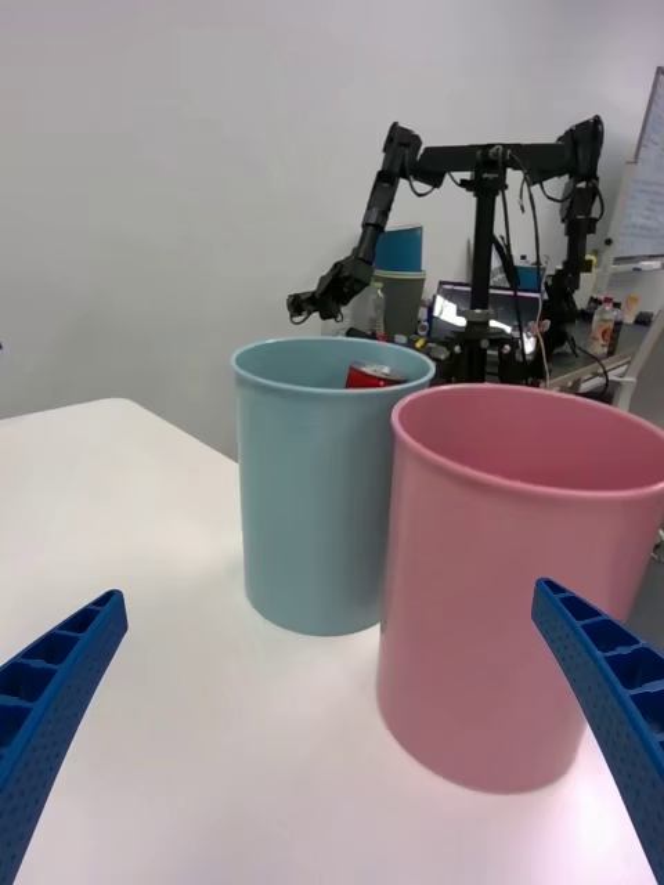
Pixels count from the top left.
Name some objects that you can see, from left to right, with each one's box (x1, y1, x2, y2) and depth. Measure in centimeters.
light blue plastic bin: [232, 336, 434, 635], 38.9 cm
red can: [346, 362, 407, 389], 45.8 cm
clear plastic bottle: [369, 282, 386, 342], 197.5 cm
blue bin: [375, 225, 423, 272], 191.1 cm
pink plastic bin: [378, 384, 664, 792], 25.6 cm
clear plastic bottle: [588, 297, 616, 358], 185.0 cm

